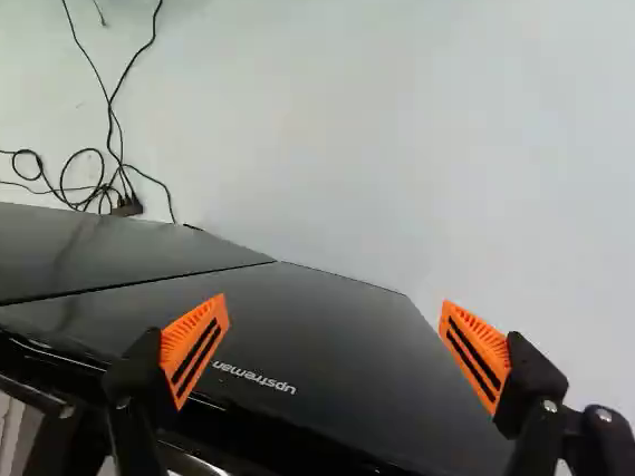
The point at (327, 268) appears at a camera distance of 37.9 inches.
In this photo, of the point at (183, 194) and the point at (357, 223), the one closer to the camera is the point at (357, 223).
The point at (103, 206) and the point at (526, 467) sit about 58.7 inches from each other.
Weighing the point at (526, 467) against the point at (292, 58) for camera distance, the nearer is the point at (526, 467).
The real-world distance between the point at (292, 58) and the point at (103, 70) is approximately 33.9 inches.
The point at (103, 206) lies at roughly 46.8 inches from the camera.
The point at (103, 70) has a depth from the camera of 48.2 inches.
